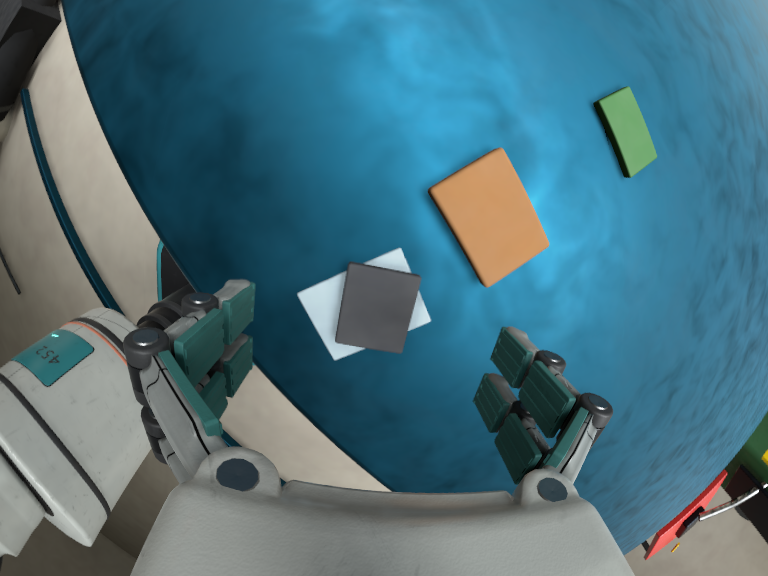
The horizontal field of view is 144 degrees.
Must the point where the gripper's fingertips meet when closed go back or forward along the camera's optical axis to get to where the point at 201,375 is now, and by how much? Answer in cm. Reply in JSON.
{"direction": "back", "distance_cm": 6.0}

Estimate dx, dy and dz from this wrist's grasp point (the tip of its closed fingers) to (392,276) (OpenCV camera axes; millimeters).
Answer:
(10, -38, 55)

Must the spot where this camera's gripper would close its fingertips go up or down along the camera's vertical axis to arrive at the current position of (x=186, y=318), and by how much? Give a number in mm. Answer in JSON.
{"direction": "up", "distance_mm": 20}

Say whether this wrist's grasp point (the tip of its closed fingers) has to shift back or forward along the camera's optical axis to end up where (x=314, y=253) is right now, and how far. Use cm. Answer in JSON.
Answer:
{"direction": "forward", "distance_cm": 5.9}

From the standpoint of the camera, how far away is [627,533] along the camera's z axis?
0.491 m

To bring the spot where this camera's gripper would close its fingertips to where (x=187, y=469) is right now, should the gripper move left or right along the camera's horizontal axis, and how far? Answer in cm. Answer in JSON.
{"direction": "left", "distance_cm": 3.7}

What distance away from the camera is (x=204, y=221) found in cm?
19.3

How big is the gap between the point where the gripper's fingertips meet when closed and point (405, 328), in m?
0.070

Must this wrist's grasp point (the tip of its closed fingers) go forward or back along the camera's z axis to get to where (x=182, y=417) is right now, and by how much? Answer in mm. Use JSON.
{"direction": "back", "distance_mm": 94}

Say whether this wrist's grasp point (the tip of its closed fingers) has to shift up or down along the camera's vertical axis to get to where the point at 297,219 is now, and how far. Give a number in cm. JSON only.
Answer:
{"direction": "up", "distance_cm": 7.6}

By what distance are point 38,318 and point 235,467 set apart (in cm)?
246.0

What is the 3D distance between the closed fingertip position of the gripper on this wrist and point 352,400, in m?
0.119

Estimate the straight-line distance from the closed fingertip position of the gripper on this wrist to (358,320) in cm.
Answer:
6.6

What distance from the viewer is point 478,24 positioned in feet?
0.514

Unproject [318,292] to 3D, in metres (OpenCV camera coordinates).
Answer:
(-0.046, 0.003, 0.210)

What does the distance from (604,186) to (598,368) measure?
0.180m

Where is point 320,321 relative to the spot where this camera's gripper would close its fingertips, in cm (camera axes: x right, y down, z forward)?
(-4.1, -0.6, 7.2)

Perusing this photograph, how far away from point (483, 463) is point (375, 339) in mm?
202

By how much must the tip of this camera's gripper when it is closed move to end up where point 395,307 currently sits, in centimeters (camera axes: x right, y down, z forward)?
(1.3, -1.7, 6.2)

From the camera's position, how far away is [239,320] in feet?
0.384
